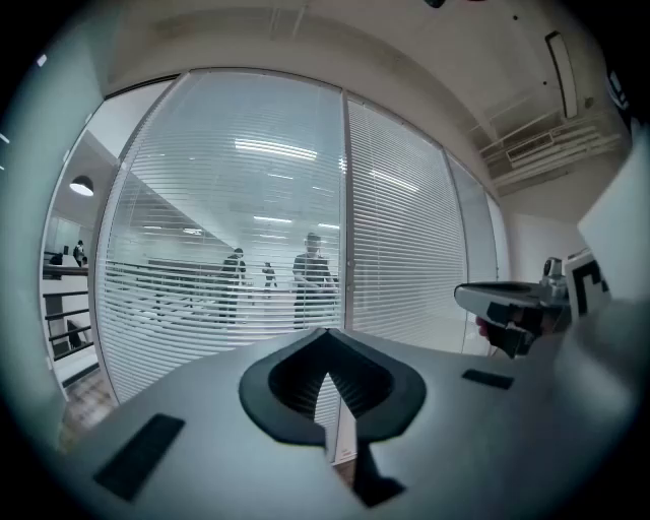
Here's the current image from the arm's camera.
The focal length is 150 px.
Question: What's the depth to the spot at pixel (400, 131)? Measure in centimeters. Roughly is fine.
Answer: Roughly 80 centimeters

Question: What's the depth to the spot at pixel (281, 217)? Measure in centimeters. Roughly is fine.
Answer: Roughly 52 centimeters

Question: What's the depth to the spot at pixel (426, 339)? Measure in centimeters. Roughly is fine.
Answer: Roughly 68 centimeters

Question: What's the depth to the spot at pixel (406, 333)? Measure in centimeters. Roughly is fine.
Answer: Roughly 63 centimeters

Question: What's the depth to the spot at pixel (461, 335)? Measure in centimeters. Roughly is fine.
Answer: Roughly 81 centimeters

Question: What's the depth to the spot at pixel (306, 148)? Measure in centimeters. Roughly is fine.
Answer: Roughly 56 centimeters

